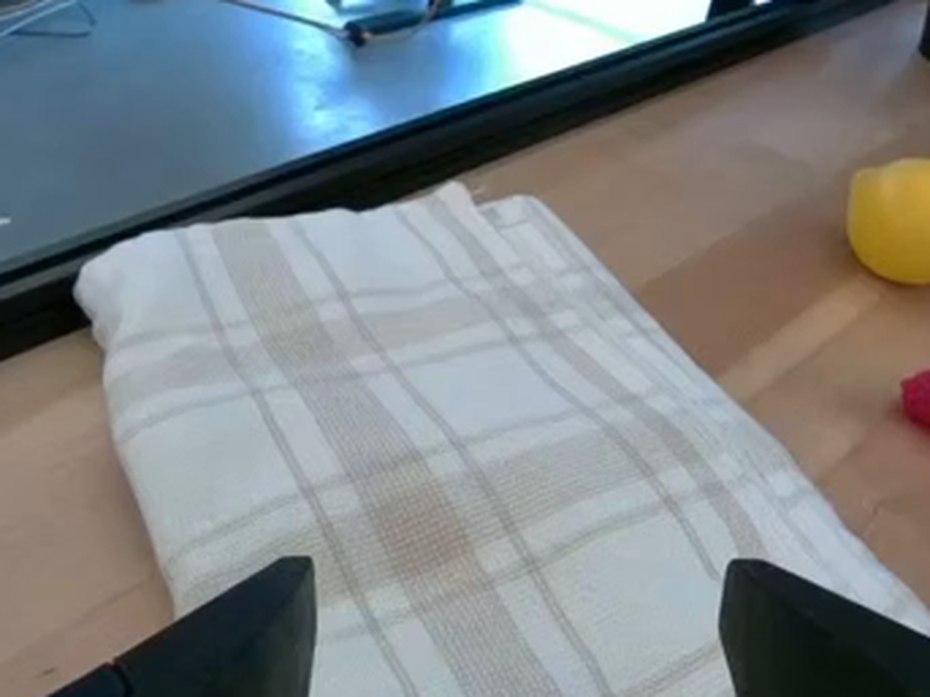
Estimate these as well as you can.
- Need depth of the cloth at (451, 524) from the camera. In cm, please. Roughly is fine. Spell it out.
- twenty-two centimetres
